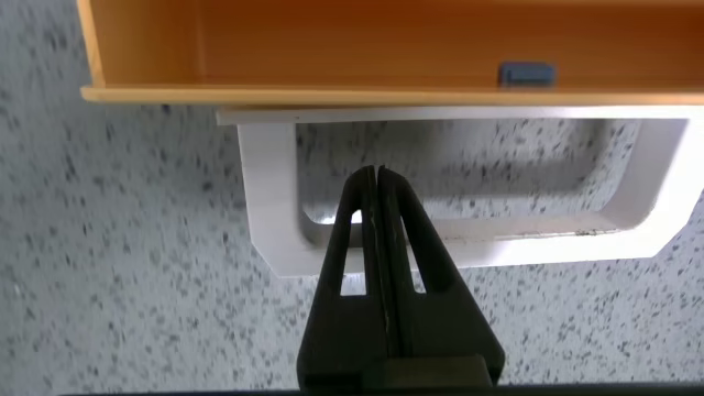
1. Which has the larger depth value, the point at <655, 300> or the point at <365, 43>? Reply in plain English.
It would be the point at <655, 300>.
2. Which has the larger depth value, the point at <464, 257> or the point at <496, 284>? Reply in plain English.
It would be the point at <496, 284>.
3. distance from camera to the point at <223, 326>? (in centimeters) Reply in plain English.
Looks like 15.6 cm.
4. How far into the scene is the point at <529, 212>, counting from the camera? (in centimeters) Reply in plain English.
The camera is 15.6 cm from the point at <529, 212>.
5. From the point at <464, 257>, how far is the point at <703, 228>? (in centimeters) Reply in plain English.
14.4 cm or so.
